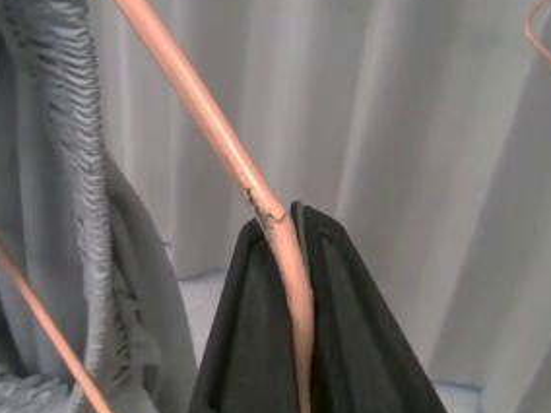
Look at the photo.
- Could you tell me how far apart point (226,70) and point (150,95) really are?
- 0.7 ft.
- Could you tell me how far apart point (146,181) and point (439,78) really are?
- 2.6 ft.
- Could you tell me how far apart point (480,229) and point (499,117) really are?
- 0.7 ft.
